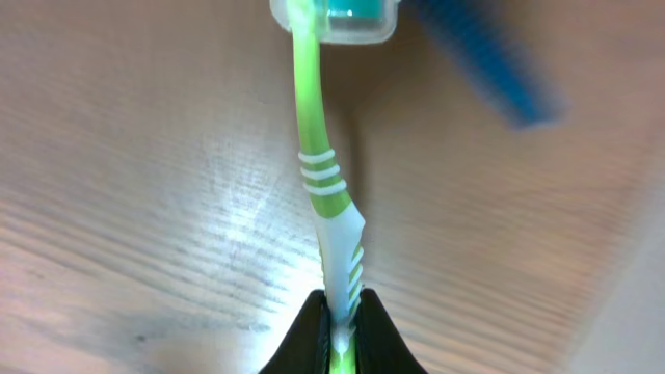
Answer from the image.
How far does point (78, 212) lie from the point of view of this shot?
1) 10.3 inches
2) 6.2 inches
2
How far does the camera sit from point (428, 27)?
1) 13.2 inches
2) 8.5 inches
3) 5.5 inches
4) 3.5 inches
3
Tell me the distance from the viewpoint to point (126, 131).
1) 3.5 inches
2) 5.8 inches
2
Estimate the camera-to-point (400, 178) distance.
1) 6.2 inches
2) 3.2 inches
1
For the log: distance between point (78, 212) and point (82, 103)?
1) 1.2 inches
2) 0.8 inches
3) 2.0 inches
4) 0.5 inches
3
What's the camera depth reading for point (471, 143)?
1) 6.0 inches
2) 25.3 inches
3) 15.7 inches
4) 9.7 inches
1
